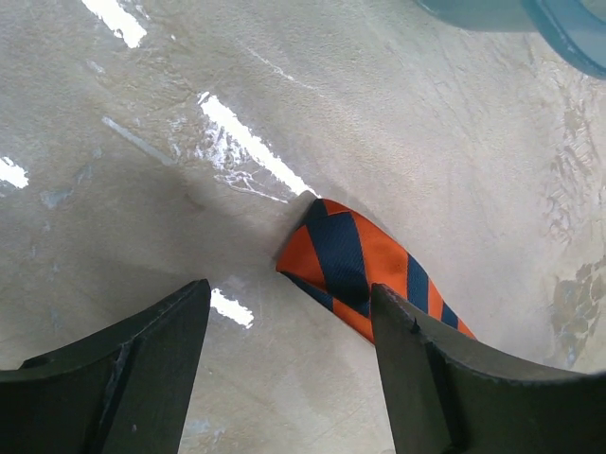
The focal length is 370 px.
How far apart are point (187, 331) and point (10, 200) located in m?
0.069

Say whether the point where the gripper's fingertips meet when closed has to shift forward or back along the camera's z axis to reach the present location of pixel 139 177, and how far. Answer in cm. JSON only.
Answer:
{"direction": "back", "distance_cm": 1.9}

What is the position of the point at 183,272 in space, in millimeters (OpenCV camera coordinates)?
(-50, 17, 146)

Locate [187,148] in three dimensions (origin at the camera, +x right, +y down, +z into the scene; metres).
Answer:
(-0.044, -0.030, 0.134)

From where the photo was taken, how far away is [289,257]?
15.4 centimetres

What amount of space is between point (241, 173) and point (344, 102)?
0.053 m

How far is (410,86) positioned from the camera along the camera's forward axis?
168mm

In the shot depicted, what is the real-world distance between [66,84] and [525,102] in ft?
0.718

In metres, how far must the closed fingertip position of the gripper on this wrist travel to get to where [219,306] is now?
0.032

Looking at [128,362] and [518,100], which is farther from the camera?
[518,100]

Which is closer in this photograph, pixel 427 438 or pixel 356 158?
pixel 427 438

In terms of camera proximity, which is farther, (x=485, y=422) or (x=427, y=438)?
(x=427, y=438)

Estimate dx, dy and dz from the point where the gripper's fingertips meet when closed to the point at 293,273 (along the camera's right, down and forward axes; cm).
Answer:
(0.2, -0.6, 0.5)

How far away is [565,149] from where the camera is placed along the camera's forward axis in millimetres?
233

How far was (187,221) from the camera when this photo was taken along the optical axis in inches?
5.55

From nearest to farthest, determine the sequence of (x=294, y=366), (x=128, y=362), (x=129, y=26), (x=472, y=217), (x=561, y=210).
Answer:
(x=128, y=362), (x=129, y=26), (x=294, y=366), (x=472, y=217), (x=561, y=210)

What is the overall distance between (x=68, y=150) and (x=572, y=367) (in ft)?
1.318

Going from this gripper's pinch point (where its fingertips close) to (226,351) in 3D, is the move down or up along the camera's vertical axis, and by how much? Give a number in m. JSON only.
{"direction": "down", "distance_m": 0.030}

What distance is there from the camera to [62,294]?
0.129 metres

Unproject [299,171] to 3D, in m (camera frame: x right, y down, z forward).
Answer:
(-0.004, -0.025, 0.156)

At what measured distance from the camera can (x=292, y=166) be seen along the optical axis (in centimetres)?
15.4

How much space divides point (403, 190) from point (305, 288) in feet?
0.234

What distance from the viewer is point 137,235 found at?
0.441ft

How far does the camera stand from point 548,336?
0.290 metres

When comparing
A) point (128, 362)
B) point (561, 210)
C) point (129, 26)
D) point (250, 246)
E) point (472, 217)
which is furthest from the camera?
point (561, 210)

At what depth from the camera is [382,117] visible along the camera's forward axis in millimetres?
166

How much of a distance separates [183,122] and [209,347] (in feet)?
0.309
